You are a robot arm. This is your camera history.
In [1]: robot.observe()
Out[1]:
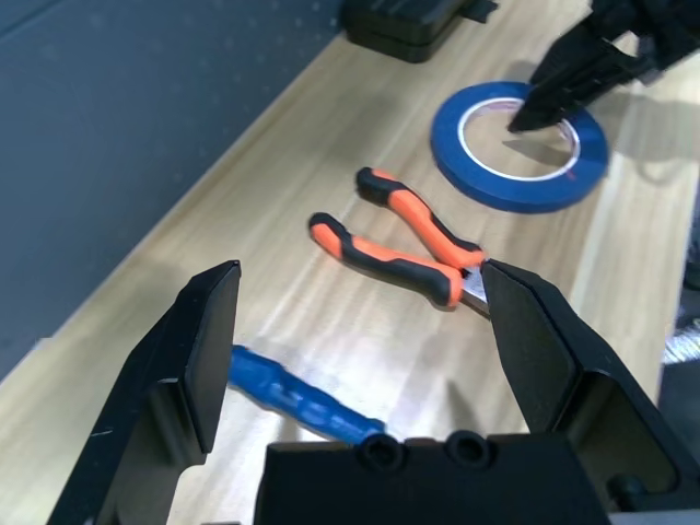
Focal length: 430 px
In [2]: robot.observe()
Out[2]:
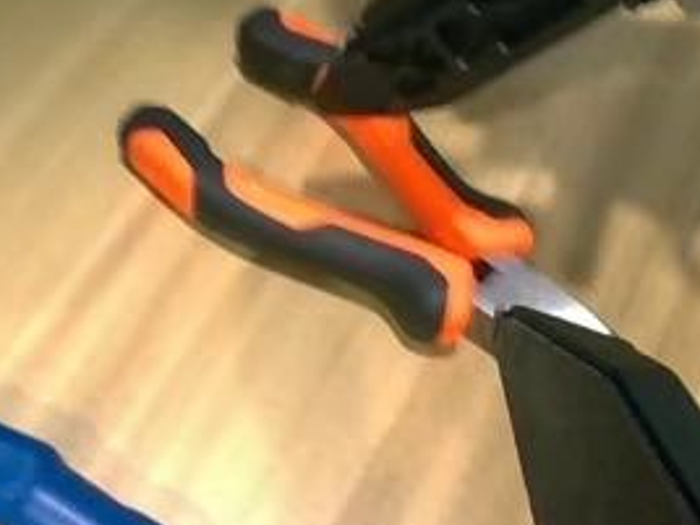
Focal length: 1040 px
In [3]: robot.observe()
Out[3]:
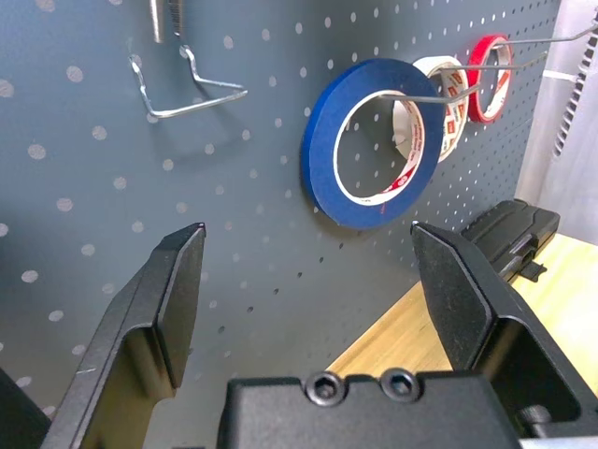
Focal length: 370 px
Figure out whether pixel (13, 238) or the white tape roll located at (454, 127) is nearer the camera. pixel (13, 238)
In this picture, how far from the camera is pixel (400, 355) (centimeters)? 40.1
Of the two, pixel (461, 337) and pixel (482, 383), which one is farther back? pixel (461, 337)
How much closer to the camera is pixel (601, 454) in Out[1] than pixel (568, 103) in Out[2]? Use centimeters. 24.2
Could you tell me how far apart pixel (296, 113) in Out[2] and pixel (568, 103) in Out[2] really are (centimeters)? 8.4
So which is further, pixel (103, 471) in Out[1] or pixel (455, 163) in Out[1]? pixel (455, 163) in Out[1]
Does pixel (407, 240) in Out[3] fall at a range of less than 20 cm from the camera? no
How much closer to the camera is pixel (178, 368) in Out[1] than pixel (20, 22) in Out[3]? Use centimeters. 5.3
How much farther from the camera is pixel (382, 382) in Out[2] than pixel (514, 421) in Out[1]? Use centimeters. 4.2
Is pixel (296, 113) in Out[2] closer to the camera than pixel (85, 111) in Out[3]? no
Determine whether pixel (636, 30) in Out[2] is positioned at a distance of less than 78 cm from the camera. yes
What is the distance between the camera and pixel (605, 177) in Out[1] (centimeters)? 30.4
